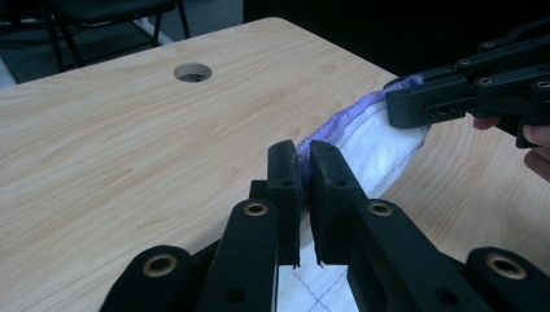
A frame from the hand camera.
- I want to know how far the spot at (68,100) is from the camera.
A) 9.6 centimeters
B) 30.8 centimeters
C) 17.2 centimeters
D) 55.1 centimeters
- B
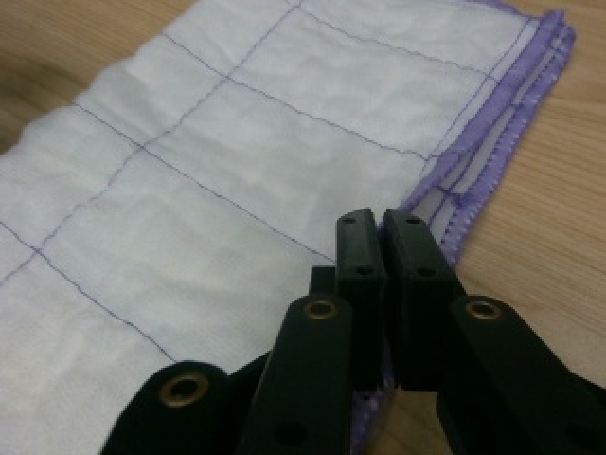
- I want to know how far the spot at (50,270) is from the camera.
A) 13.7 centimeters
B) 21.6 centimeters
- A
